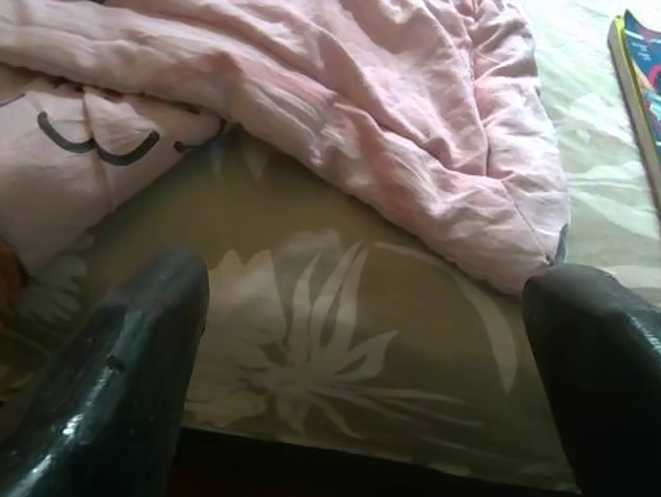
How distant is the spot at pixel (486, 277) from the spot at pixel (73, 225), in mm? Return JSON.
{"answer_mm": 199}
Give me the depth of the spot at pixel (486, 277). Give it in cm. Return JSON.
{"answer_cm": 26.0}
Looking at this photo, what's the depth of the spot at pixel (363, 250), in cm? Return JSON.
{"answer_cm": 27.0}
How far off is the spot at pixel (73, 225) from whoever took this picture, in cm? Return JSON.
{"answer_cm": 24.3}
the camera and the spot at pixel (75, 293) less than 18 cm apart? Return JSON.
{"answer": false}
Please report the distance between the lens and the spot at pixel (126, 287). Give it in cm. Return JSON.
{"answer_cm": 7.9}
